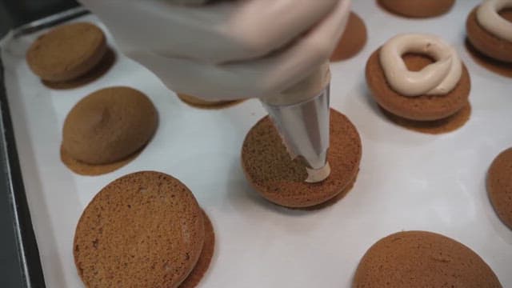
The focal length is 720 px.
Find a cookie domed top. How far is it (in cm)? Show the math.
Location: (109, 126)
Edge pixels: (62, 146), (154, 106)
Apparent size = √((154 − 62)² + (146 − 106)²) = 100 px
Actual size ≈ 7.1 cm
Distance = focal length × actual size ÷ apparent size = 720 × 7.1 ÷ 100 = 51.1 cm
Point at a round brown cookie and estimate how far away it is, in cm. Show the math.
Location: (291, 173)
Edge pixels: (243, 168), (360, 158)
Apparent size = √((360 − 243)² + (168 − 158)²) = 117 px
Actual size ≈ 7.7 cm
Distance = focal length × actual size ÷ apparent size = 720 × 7.7 ÷ 117 = 47.4 cm
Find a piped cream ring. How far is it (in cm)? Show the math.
Location: (428, 74)
Edge pixels: (379, 56), (461, 74)
Apparent size = √((461 − 379)² + (74 − 56)²) = 84 px
Actual size ≈ 5.8 cm
Distance = focal length × actual size ÷ apparent size = 720 × 5.8 ÷ 84 = 49.7 cm
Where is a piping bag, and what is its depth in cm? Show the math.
Location: (305, 122)
Edge pixels: (302, 80), (311, 182)
Apparent size = √((311 − 302)² + (182 − 80)²) = 102 px
Actual size ≈ 5.5 cm
Distance = focal length × actual size ÷ apparent size = 720 × 5.5 ÷ 102 = 38.8 cm
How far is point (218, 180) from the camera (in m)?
0.503
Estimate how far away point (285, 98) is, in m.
0.362
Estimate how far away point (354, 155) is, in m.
0.472
